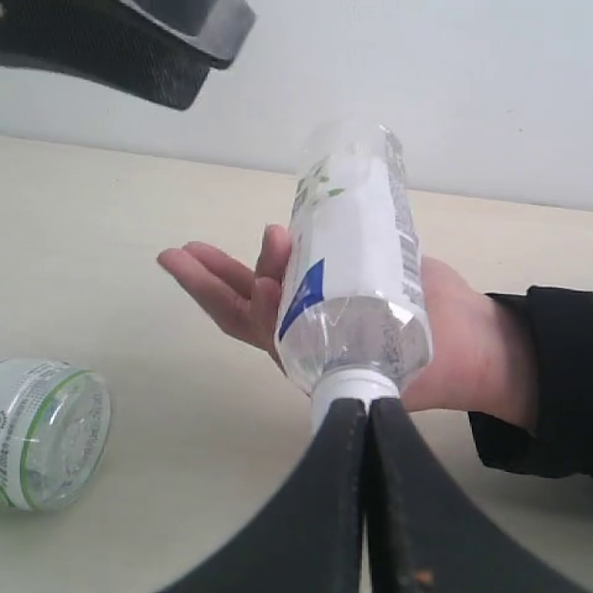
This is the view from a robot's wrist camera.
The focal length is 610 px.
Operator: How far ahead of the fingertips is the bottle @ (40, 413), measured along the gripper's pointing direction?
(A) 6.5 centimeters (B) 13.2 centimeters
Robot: (B) 13.2 centimeters
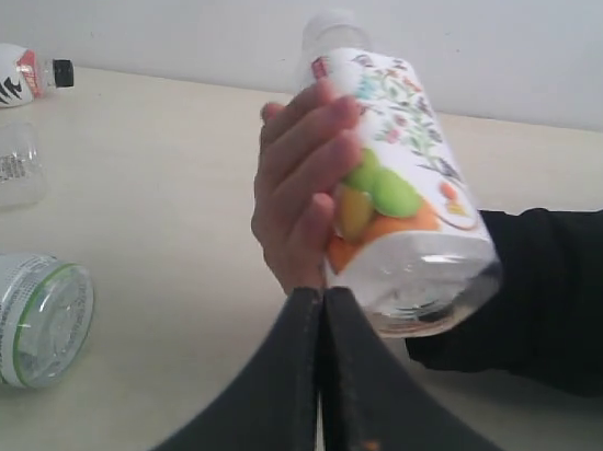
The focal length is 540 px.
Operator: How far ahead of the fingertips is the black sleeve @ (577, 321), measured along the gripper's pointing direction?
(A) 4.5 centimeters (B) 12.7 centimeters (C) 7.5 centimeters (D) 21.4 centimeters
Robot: (B) 12.7 centimeters
